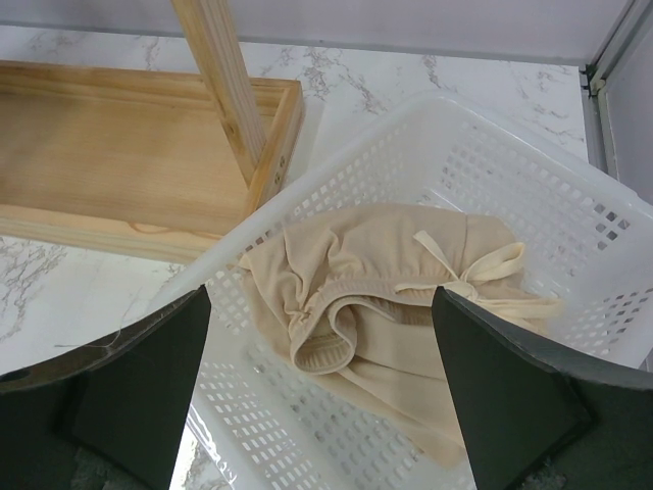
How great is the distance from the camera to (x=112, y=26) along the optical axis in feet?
2.178

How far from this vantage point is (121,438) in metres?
0.086

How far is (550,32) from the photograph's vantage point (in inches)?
20.90

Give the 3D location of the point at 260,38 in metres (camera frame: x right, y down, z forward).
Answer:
(-0.101, -0.328, 0.626)

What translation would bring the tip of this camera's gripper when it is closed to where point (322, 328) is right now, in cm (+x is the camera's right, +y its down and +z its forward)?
(0.1, 4.1, 15.1)

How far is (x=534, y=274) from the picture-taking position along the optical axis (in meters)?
0.390

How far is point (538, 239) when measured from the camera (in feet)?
1.246

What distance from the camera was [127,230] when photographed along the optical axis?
1.293 ft

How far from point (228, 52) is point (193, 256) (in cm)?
19.5

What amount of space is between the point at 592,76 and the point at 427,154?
330 mm

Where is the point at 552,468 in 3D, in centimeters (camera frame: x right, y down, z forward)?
(4.2, 4.1, 7.4)

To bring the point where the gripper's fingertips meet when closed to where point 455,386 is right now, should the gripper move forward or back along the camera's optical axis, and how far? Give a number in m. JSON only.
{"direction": "back", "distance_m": 0.024}

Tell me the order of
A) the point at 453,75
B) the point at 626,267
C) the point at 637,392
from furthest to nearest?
the point at 453,75 > the point at 626,267 > the point at 637,392

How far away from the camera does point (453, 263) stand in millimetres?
312

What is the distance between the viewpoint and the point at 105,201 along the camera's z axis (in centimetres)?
47.3

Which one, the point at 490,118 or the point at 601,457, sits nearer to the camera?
the point at 601,457

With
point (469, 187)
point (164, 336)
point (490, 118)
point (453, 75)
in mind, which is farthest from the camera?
point (453, 75)

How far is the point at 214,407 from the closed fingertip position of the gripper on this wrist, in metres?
0.162

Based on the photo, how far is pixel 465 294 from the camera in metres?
0.295

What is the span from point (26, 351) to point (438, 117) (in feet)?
1.542

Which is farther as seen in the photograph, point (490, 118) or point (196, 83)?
point (196, 83)

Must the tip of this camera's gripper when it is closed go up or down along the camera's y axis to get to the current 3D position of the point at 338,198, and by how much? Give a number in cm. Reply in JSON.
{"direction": "up", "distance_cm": 6.5}

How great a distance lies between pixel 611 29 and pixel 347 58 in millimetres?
343

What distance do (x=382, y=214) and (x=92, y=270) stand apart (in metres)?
0.323

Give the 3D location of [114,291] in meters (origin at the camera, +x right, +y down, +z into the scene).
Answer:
(-0.223, 0.048, 0.421)

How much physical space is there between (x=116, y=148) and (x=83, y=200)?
83 mm

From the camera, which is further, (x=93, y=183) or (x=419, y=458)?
(x=93, y=183)
